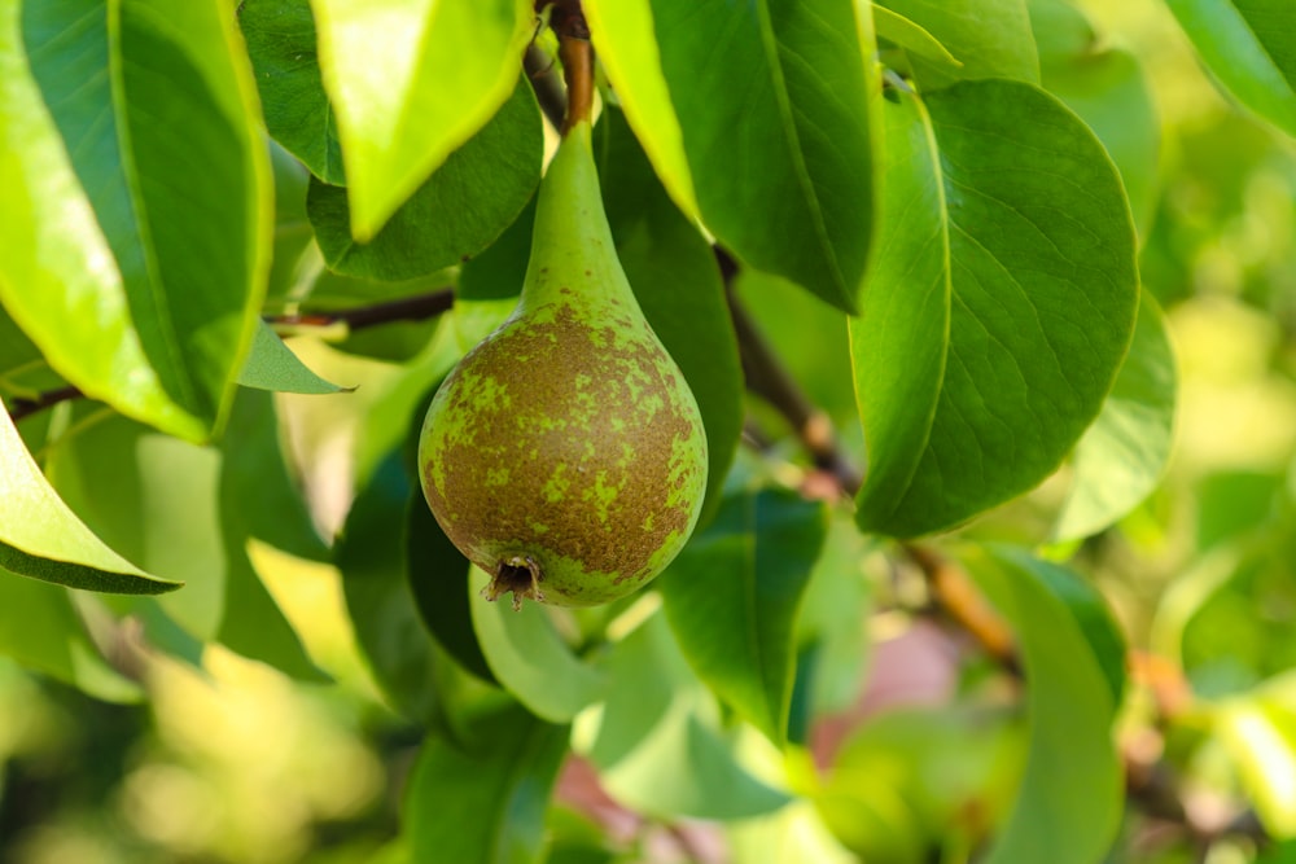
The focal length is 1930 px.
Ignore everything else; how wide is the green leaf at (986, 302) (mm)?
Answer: 45 mm.
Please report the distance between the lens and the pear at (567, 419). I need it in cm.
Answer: 29.4 cm.
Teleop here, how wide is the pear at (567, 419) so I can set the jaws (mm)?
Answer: 43 mm.
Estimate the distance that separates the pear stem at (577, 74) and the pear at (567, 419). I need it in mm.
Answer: 70 mm.
